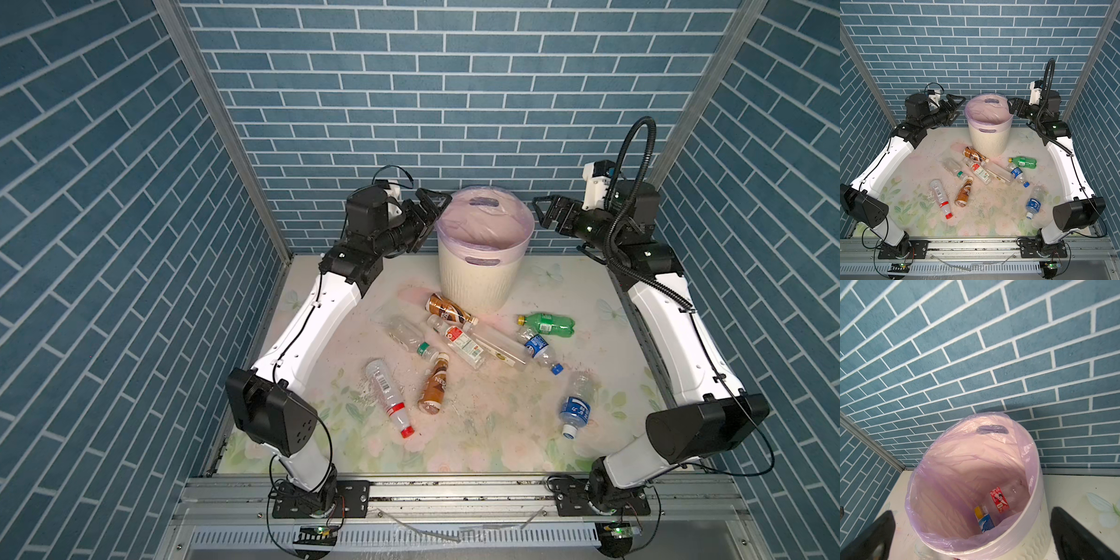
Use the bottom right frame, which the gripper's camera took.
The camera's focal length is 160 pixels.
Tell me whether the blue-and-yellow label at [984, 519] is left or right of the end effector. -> right
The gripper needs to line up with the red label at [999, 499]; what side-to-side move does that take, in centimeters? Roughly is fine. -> right: 9
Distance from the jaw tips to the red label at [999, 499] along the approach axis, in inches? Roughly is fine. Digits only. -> 10
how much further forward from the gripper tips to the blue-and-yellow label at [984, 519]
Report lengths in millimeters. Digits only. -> 229
